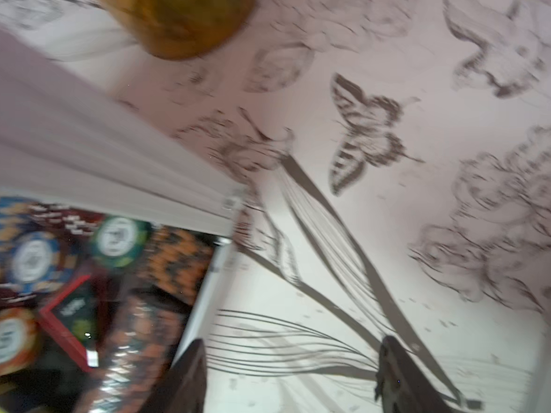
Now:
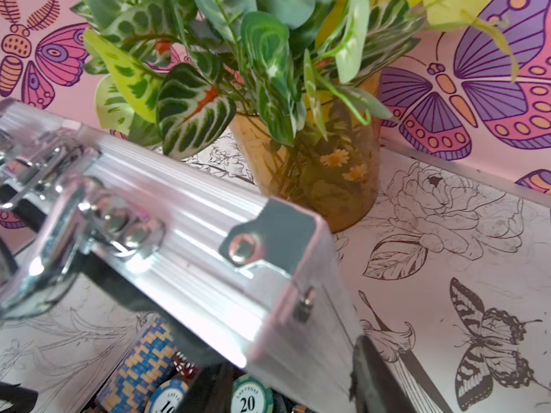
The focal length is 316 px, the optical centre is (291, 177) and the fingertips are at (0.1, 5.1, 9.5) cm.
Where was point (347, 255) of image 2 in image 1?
[227, 74]
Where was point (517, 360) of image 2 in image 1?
[390, 140]
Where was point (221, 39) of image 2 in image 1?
out of view
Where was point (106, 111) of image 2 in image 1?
out of view
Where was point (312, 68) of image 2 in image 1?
out of view
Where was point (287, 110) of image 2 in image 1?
out of view
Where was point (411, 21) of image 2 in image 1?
out of view
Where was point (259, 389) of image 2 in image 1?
[129, 222]
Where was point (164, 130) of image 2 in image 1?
out of view
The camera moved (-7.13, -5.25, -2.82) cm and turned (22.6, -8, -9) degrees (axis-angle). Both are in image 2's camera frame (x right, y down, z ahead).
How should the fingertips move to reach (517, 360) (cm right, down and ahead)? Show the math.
In image 1: (390, 140)
Lens distortion: small
Without the rotation = (390, 140) rotated by (-22.6, 8, 9) degrees = (442, 290)
Shift in x = 442 − 517 = -75 px
Pixels from centre = 442 − 291 = 151 px
Depth = (focal length × move right − pixels from centre × move ahead) ÷ shift = (316 × (-7.13) − 151 × (-2.82)) ÷ (-75) = (-2253.08 − (-425.82)) ÷ (-75) = -1827.26 ÷ (-75) = 24.4 cm
Right of the camera ≈ 17.5 cm
Down from the camera ≈ 13.3 cm
From the fingertips = (right, down, depth) − fingertips = (17.5, 13.3, 24.4) − (0.1, 5.1, 9.5) = (17.4, 8.2, 14.9) cm
Is that point where the fingertips would close? no
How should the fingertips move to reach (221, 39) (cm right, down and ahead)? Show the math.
In image 1: out of view, so can't triangulate
Depth by eye ≈ 20.4 cm
Right of the camera ≈ -4.5 cm
Down from the camera ≈ -8.3 cm
From the fingertips = (right, down, depth) − fingertips = (-4.5, -8.3, 20.4) − (0.1, 5.1, 9.5) = (-4.6, -13.4, 10.9) cm
Is that point where the fingertips would close? no
